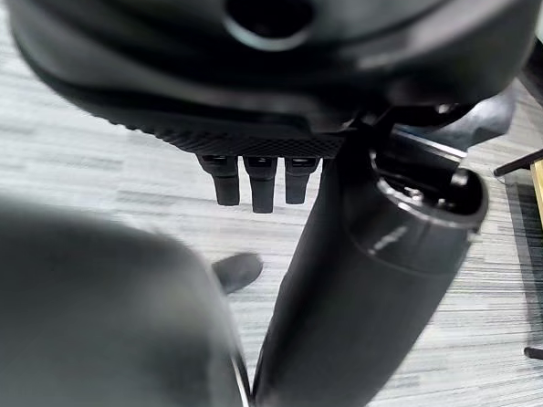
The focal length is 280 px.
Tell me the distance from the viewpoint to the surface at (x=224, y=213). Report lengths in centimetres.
approx. 56.7 centimetres
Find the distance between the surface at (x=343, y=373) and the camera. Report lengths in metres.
approx. 0.063 metres
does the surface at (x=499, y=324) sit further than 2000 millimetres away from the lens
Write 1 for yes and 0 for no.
0
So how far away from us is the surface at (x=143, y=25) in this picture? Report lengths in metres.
approx. 0.044 metres
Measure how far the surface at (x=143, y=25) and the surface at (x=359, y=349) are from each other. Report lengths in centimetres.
approx. 7.1 centimetres
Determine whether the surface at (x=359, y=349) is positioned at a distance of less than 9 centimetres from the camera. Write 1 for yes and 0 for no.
1
